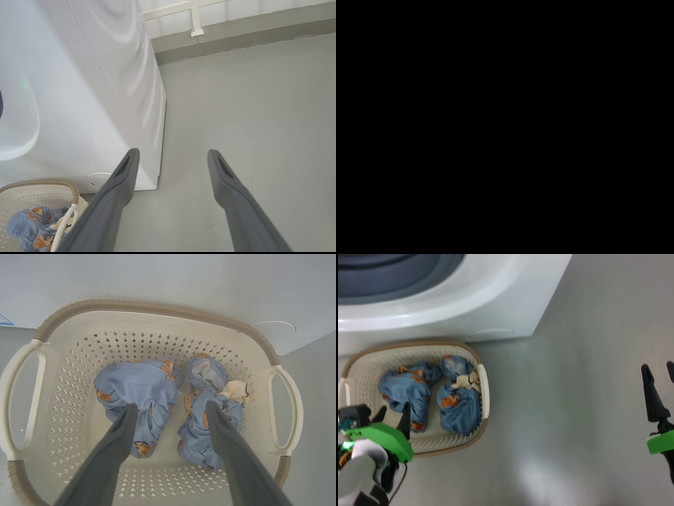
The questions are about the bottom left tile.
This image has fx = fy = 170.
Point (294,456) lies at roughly 33.2 cm from the camera.
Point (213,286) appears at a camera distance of 17.5 cm.
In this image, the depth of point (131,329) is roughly 22.7 cm.
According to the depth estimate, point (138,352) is 27.9 cm from the camera.
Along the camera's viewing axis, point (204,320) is 21.7 cm out.
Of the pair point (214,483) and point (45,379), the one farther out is point (214,483).
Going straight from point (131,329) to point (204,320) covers 9.6 cm.
